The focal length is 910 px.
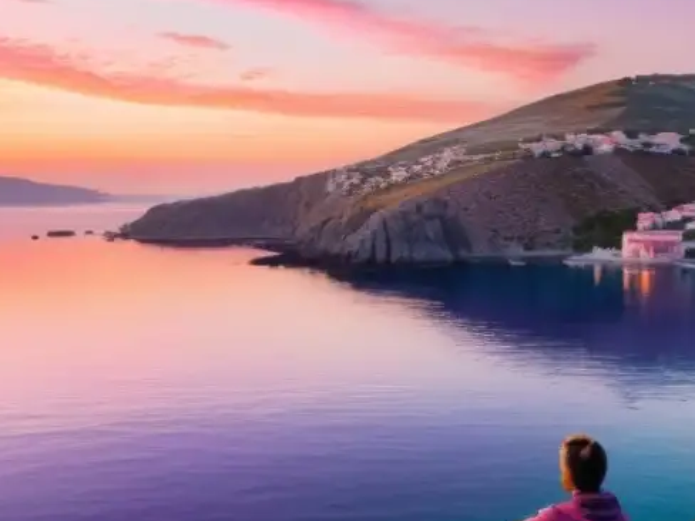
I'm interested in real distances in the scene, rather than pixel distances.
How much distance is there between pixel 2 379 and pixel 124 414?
15.5m

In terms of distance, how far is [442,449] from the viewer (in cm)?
5283

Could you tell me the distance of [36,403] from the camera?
60.6m

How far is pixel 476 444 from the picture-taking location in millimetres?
54328

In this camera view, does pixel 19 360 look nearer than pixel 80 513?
No

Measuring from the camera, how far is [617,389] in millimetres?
72794

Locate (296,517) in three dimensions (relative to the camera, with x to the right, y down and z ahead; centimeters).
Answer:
(-229, 1164, 4017)

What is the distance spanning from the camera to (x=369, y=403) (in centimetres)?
6470

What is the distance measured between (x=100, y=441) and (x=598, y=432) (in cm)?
3088

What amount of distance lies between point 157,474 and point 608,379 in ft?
145

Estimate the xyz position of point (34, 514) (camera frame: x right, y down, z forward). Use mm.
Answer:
(-13946, 11377, 38874)

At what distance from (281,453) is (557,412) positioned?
73.9 feet

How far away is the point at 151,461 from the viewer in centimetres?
4801

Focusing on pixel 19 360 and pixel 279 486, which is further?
pixel 19 360

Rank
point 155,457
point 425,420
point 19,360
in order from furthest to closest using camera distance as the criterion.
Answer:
point 19,360, point 425,420, point 155,457

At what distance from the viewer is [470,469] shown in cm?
4904

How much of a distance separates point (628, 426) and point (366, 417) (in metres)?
17.0

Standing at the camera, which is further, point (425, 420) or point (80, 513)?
point (425, 420)

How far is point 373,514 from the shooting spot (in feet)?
134

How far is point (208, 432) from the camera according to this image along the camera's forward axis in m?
55.0

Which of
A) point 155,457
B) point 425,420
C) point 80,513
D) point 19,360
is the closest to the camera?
point 80,513

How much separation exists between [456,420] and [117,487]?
82.3ft

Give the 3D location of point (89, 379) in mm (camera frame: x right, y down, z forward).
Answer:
(-20318, 9417, 69495)
